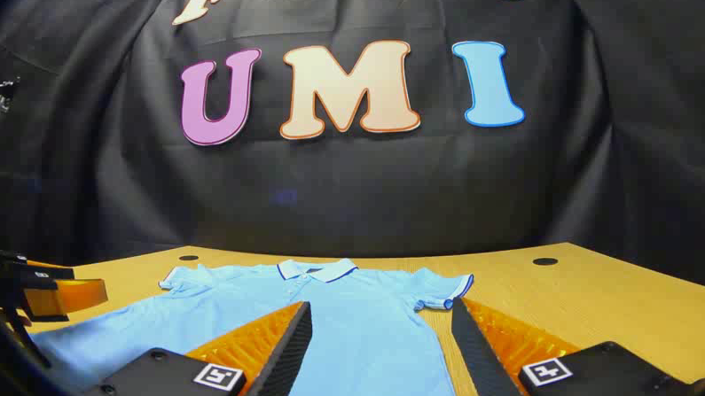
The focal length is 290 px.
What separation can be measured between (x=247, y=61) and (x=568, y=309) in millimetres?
931

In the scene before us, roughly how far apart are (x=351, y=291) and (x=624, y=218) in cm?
75.2

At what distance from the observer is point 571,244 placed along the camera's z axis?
0.553 m

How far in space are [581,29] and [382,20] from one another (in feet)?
2.103

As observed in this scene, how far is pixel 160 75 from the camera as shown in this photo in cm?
71.3

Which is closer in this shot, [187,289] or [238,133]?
[187,289]

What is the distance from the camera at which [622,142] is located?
48.8 cm

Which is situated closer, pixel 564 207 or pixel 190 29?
pixel 564 207

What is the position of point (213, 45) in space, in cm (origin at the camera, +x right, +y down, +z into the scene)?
(-45.4, -52.2, 69.1)

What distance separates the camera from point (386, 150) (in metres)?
0.663

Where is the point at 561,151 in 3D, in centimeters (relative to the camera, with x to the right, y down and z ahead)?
(53.5, -12.7, 58.1)

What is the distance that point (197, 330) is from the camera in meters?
0.288

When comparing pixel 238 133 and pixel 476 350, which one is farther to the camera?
pixel 238 133

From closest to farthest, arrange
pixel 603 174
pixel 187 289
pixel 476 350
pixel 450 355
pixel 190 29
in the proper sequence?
pixel 476 350, pixel 450 355, pixel 187 289, pixel 603 174, pixel 190 29

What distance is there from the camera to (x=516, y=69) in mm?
591

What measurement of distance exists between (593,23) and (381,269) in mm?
1032

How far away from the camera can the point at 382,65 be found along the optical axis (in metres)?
0.656

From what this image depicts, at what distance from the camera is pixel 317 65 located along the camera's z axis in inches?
26.49

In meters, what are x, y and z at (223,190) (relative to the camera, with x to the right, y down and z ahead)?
(-0.352, -0.019, 0.724)

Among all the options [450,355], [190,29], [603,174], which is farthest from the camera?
[190,29]

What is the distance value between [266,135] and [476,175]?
1.760 feet

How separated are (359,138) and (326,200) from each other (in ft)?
0.617

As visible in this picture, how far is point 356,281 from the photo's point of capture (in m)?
0.496
